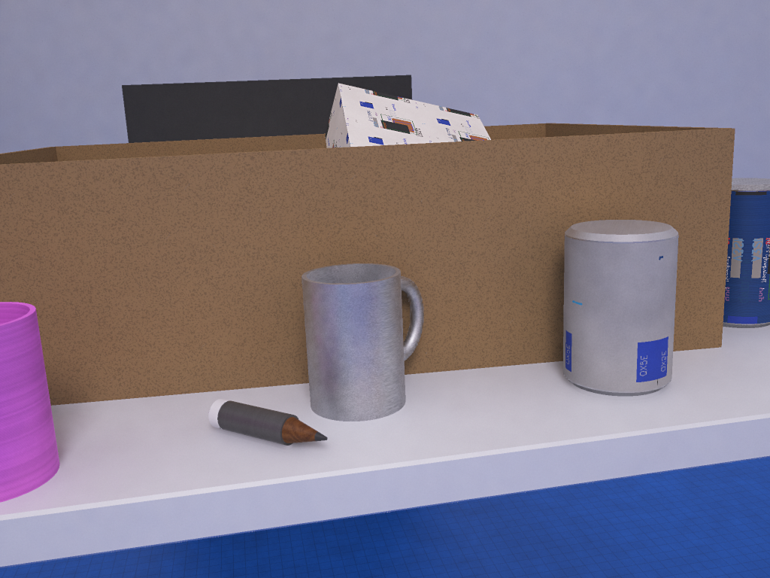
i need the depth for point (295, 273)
539 millimeters.
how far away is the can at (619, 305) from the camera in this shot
490 millimeters.
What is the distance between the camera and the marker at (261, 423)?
454 millimeters.
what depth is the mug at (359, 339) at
473 millimeters.
